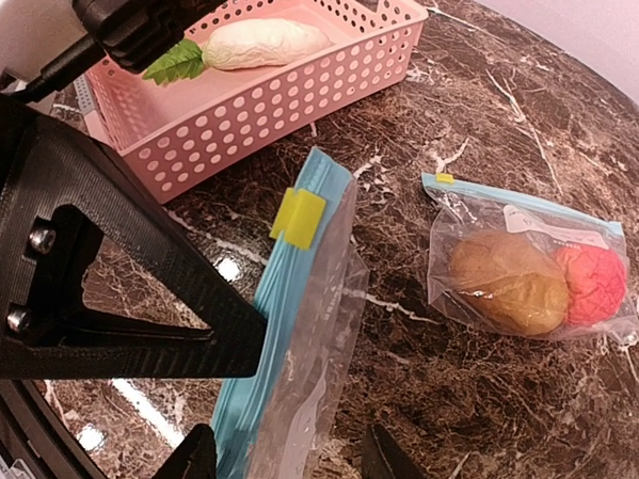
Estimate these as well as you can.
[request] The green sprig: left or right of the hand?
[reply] left
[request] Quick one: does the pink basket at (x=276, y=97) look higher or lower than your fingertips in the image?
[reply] higher
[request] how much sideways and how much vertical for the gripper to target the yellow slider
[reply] 2 millimetres right, then 56 millimetres up
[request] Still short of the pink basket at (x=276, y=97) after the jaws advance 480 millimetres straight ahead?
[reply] no
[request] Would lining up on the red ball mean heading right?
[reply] yes
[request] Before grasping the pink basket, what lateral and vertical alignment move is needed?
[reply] 9 millimetres left, then 84 millimetres up
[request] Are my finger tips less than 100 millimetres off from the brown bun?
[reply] no
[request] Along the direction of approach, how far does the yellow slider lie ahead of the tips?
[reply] 26 millimetres
